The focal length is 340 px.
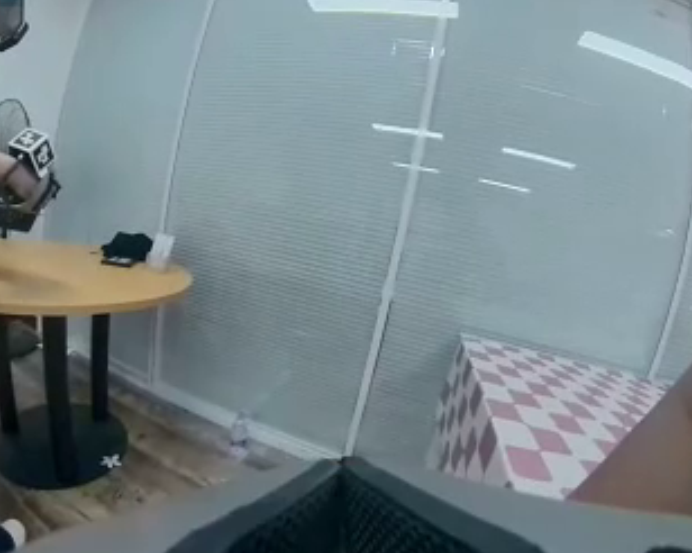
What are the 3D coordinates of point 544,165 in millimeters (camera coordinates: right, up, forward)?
(698, 394, 1076)

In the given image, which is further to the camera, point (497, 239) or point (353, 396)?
point (353, 396)

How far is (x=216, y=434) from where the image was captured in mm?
1401

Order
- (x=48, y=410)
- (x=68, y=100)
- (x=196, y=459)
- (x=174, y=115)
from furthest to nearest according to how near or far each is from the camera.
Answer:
1. (x=68, y=100)
2. (x=174, y=115)
3. (x=196, y=459)
4. (x=48, y=410)

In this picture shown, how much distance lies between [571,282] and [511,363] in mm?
436

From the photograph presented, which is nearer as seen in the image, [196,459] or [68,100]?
[196,459]

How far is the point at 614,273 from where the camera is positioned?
104.3cm

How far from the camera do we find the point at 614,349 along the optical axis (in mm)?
1058

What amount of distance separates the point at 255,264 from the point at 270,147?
48.2 centimetres

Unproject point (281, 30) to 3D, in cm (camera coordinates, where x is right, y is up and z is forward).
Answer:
(-26.3, 104.7, 125.1)

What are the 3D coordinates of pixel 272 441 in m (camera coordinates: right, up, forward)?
(-0.327, -0.747, 1.413)

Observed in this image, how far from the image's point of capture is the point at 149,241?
1224 millimetres

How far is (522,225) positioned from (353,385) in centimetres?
87.0

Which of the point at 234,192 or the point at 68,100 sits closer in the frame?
the point at 234,192

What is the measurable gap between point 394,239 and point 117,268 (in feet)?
3.24

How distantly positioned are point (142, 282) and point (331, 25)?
1208mm

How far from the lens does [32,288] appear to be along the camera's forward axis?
644 millimetres

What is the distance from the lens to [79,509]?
77.2 cm

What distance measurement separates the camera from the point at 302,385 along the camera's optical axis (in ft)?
4.47

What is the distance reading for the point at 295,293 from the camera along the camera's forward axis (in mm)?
1335

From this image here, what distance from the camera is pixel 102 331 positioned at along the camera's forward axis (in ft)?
3.84

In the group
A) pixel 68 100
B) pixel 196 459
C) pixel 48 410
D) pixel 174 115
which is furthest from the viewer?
pixel 68 100

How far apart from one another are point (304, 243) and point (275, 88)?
659 mm
